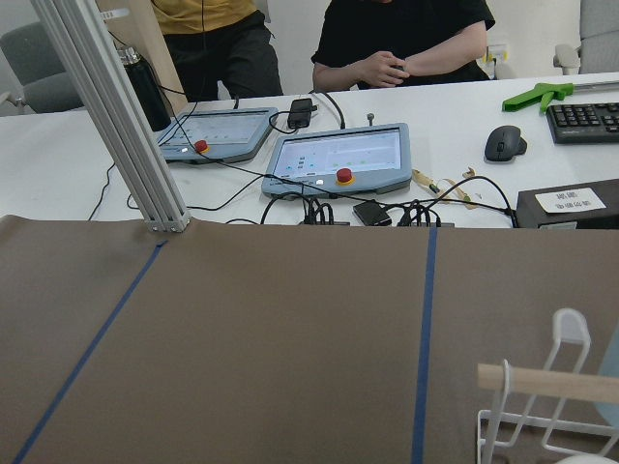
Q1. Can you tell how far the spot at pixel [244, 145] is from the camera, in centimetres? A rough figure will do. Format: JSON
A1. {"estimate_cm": 103}

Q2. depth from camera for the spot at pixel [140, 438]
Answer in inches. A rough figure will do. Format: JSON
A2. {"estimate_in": 18}

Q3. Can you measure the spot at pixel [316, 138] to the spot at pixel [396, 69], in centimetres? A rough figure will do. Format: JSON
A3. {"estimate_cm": 36}

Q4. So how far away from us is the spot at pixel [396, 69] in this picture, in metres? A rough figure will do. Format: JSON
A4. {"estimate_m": 1.17}

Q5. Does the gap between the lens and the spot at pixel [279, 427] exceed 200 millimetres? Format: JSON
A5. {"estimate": true}

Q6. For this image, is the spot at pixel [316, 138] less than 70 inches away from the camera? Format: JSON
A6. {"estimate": true}

